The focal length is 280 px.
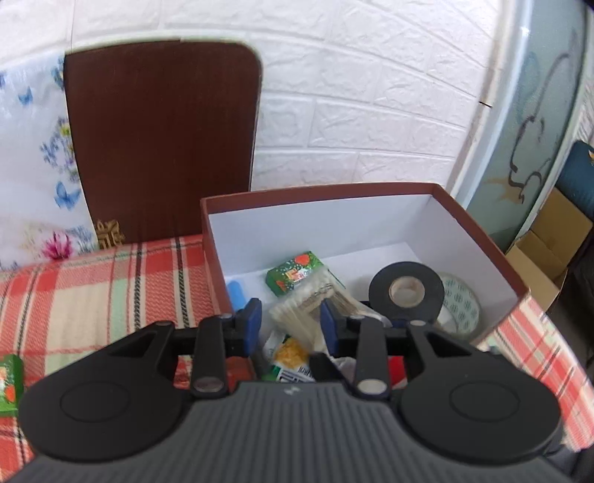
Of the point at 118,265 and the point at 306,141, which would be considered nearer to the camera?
the point at 118,265

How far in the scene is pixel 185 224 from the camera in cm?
33.1

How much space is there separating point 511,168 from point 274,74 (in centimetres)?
78.9

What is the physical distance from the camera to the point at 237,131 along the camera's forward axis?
0.287 meters

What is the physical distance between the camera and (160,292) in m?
0.260

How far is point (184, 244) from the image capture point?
31.8 cm

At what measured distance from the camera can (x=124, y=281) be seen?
0.260 m

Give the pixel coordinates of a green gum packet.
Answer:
(295, 273)

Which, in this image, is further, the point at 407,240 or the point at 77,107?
the point at 407,240

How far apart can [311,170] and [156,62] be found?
0.259m

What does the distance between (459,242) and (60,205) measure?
473 millimetres

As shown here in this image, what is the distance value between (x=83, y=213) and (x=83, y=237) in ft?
0.119

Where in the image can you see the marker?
[237, 294]

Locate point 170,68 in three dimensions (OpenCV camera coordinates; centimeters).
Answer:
(-11.6, -16.6, 21.4)

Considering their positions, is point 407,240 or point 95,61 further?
point 407,240

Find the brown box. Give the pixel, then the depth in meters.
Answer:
(479,238), 0.262 meters

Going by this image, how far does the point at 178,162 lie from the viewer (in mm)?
280

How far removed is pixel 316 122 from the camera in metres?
0.347

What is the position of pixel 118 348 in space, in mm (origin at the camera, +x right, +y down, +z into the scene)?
(-55, 35, 72)

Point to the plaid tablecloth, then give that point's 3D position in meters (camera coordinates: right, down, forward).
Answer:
(93, 297), at (-0.208, 0.062, 0.236)

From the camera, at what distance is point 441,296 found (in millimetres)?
231
